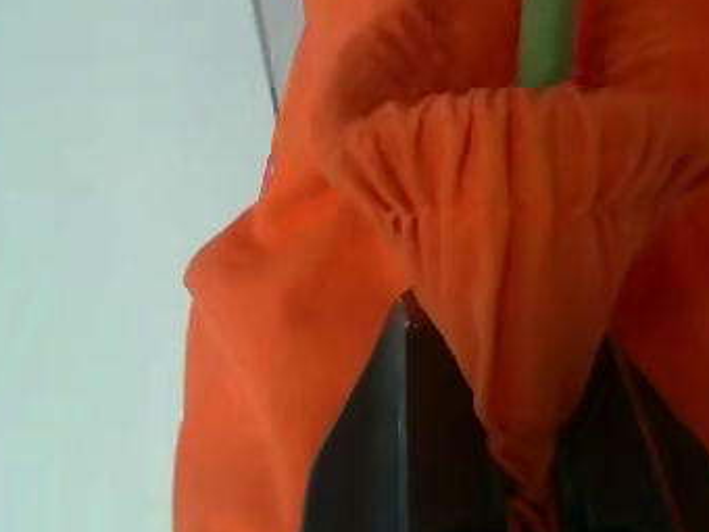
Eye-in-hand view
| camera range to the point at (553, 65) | 2.9 in. |
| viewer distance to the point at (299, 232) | 4.7 in. |
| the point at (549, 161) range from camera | 2.4 in. |
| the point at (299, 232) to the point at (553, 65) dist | 2.2 in. |
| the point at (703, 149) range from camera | 2.5 in. |
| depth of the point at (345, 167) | 2.8 in. |
